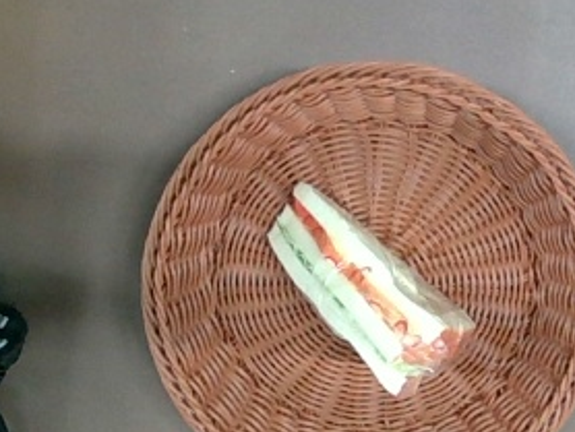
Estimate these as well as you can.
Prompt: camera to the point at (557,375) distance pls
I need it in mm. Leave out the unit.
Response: 506

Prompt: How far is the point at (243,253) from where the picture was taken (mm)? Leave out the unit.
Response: 549

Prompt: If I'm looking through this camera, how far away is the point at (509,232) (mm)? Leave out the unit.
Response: 528

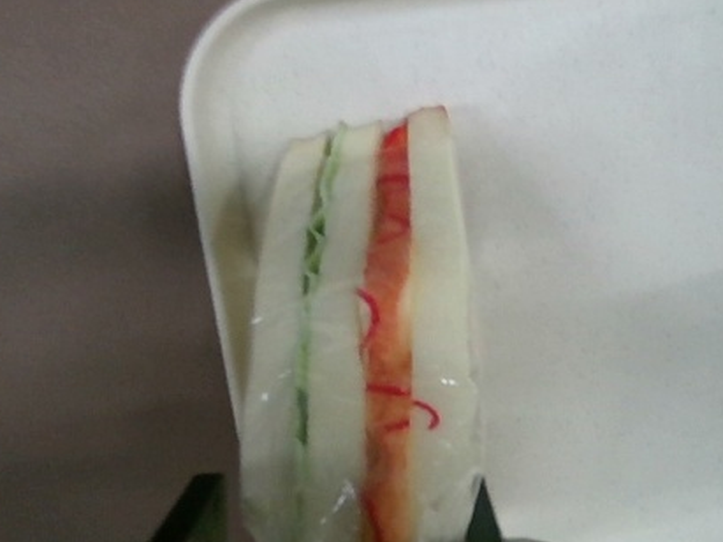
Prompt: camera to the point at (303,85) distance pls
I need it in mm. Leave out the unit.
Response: 199

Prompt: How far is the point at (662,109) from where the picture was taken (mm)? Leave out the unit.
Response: 194

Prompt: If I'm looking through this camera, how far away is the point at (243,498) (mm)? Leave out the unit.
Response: 142

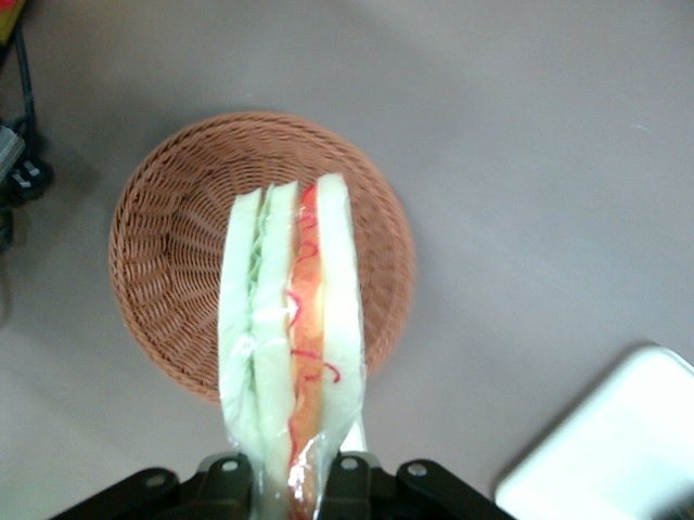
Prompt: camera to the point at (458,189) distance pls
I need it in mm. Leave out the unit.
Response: 426

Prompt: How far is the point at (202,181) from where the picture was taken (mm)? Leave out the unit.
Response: 423

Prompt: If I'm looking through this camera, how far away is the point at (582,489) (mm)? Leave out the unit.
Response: 480

